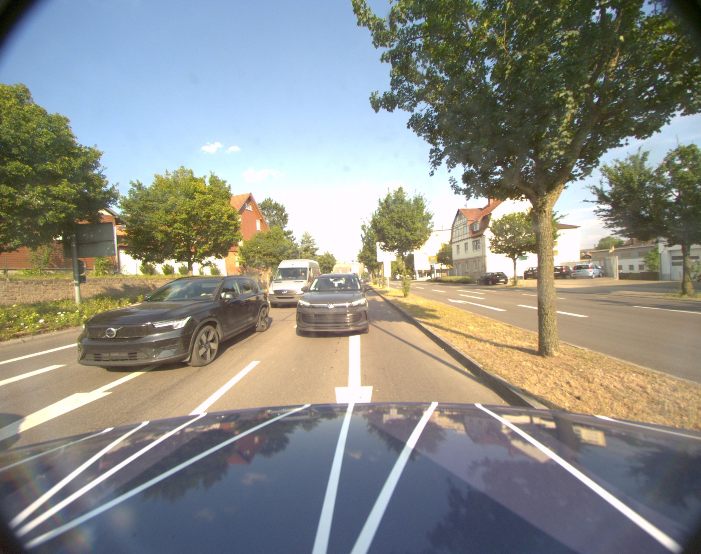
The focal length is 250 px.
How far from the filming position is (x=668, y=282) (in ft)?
62.2

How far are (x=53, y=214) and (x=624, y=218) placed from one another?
26558 millimetres

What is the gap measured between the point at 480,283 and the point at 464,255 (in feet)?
39.5

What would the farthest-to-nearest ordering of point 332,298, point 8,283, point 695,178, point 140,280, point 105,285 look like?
1. point 140,280
2. point 105,285
3. point 8,283
4. point 695,178
5. point 332,298

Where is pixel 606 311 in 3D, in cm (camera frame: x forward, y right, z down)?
(926, 958, 119)

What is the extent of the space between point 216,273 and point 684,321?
35907 mm

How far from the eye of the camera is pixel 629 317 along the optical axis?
8.07 metres

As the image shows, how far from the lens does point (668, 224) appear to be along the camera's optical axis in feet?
37.4

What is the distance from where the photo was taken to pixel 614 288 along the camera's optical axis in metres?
17.0

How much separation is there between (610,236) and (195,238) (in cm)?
2611

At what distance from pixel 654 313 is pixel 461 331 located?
8.15 metres

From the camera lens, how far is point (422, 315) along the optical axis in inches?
353

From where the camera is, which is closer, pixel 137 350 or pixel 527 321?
pixel 137 350

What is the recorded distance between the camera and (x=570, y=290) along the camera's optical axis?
17323mm

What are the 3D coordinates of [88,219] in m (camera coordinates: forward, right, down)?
(9.56, -10.24, -2.32)

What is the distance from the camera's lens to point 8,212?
22.9 feet

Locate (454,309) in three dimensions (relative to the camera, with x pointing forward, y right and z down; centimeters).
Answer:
(1080, 451, 132)

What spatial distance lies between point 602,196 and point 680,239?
3.75m

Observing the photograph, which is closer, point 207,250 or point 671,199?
point 671,199

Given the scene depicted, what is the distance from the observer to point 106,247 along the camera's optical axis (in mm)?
10260

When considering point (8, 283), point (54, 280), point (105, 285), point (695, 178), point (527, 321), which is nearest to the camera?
point (527, 321)

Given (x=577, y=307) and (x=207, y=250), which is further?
(x=207, y=250)

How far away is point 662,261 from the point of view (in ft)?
74.9
